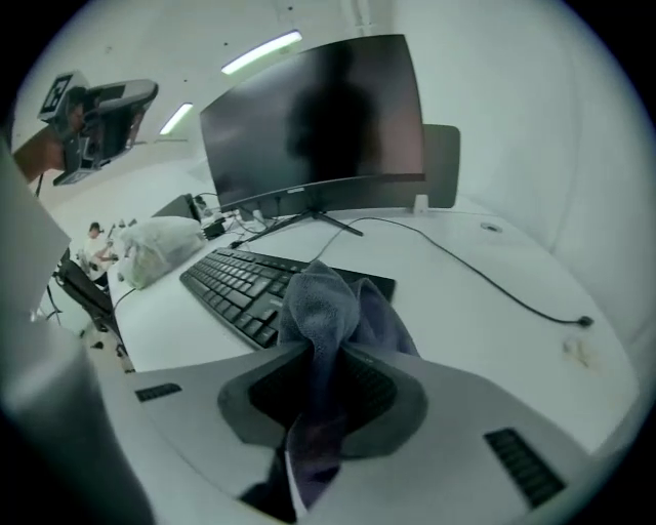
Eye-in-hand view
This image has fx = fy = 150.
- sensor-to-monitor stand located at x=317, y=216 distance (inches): 17.9
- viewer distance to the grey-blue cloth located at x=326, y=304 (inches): 4.2
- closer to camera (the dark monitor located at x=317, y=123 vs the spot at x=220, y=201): dark monitor located at x=317, y=123
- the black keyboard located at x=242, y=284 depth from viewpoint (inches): 8.1
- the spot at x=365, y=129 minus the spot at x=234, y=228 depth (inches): -14.0
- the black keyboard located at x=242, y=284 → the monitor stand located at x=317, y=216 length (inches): 12.5
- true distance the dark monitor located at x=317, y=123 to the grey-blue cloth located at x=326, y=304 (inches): 15.0
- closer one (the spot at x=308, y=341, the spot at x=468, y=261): spot at x=308, y=341
